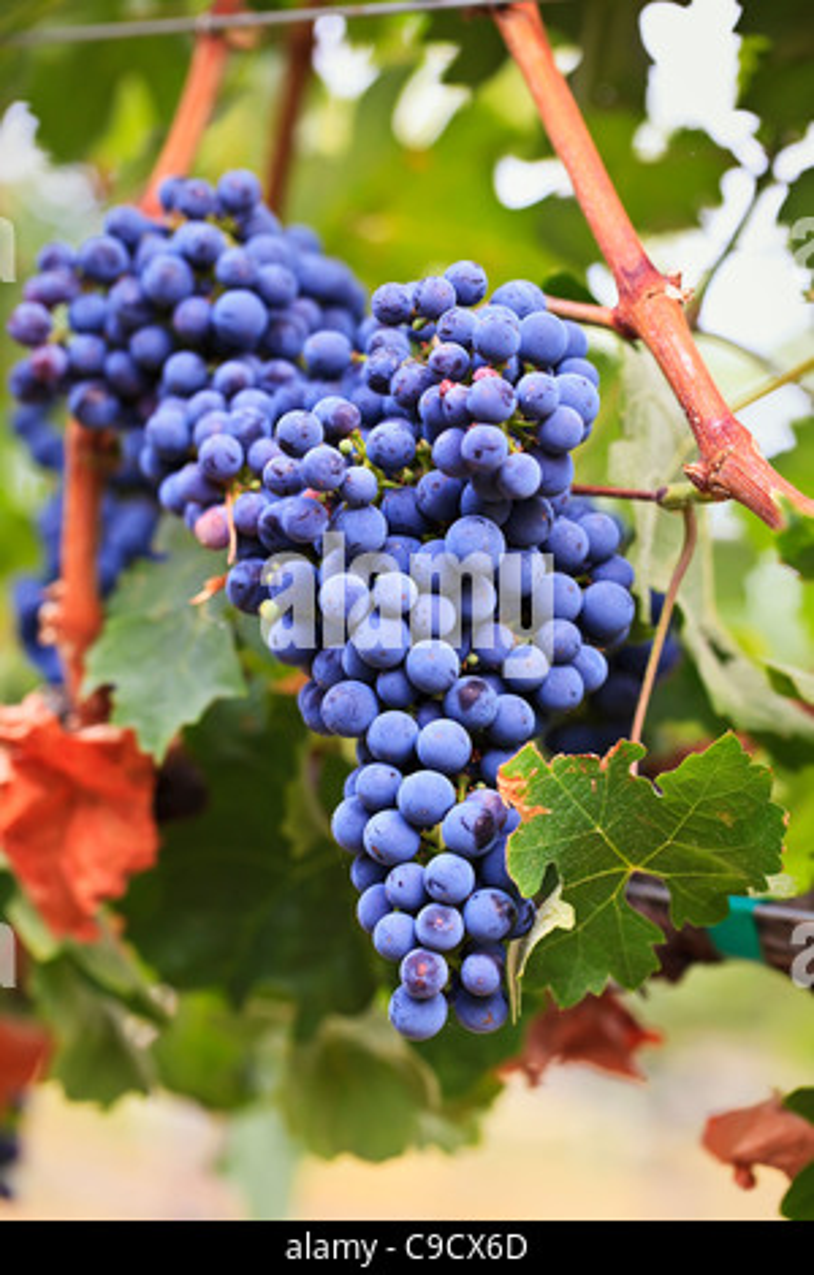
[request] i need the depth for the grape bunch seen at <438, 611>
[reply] 0.463 m.
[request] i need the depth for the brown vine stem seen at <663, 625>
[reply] 0.499 m.
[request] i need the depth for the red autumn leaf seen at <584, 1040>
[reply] 0.614 m.
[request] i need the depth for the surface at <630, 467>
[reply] 0.535 m.
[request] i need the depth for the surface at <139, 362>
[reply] 0.562 m.
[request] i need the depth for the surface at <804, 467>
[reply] 0.673 m.
